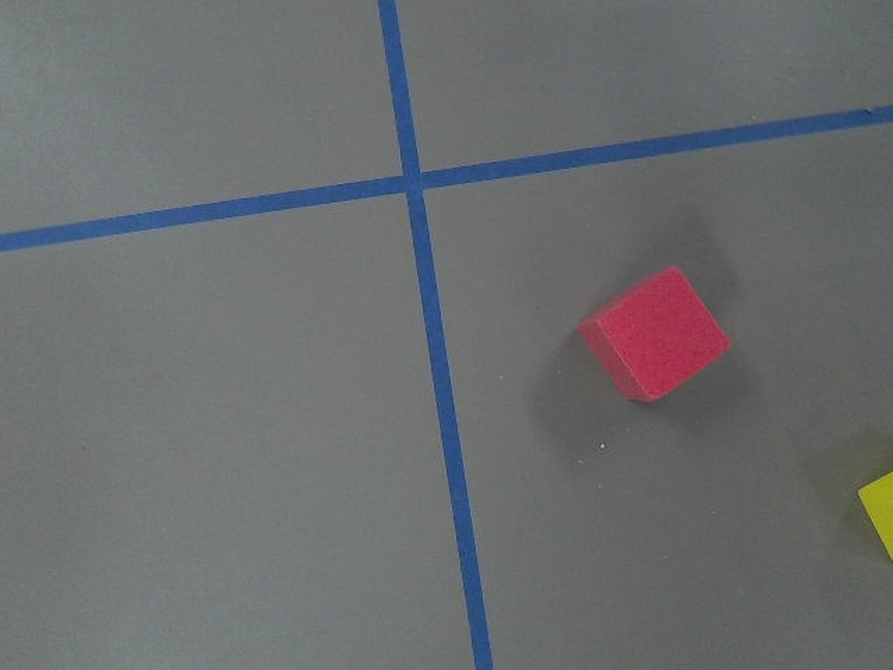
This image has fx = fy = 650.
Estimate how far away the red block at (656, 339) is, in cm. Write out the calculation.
Real size ≈ 5.1 cm
Opposite edges: (624, 293), (684, 379)
Apparent size = sqrt((684 - 624)^2 + (379 - 293)^2) = 105 px
Depth = focal length * real size / apparent size = 650 * 5.1 / 105 = 31.6 cm
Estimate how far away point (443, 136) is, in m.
0.371
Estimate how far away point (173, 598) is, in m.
0.363
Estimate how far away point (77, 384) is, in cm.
36.6
